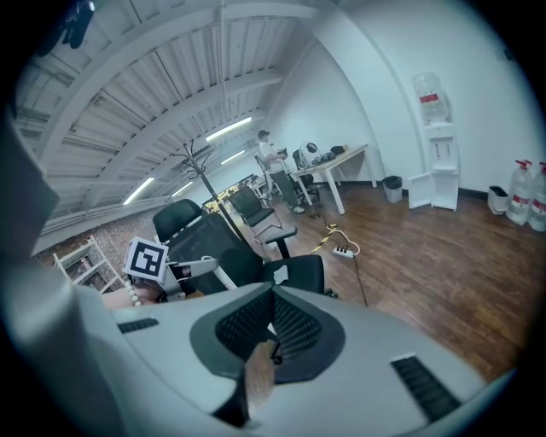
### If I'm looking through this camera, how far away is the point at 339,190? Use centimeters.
258.8 cm

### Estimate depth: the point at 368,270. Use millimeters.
899 mm

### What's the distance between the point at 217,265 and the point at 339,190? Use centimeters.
286.7 cm

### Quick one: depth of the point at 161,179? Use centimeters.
359.3 cm

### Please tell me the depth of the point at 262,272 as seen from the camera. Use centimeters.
90.3 cm

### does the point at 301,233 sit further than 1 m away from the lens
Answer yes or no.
yes

